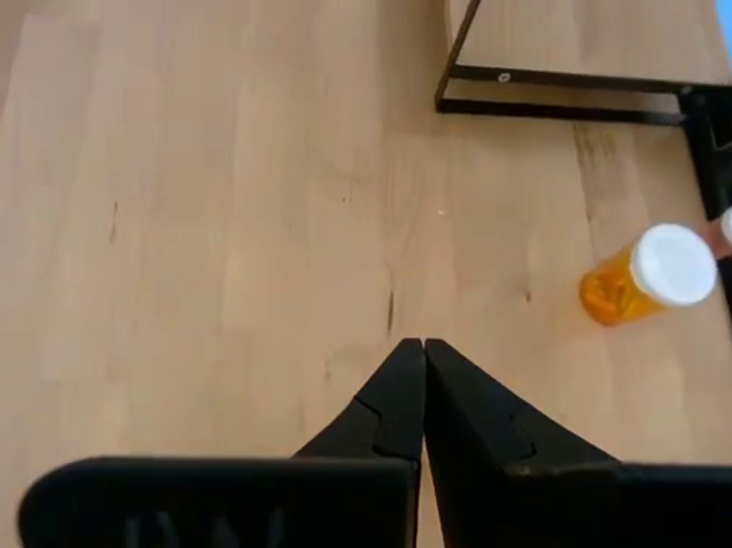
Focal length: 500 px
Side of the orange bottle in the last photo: right.
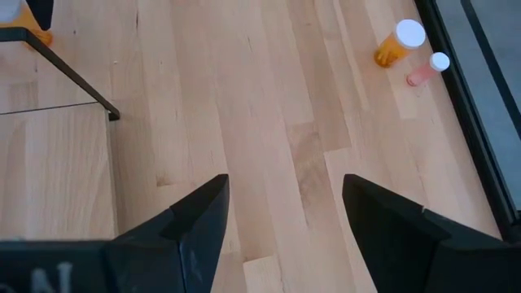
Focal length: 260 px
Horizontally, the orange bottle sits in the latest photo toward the left.
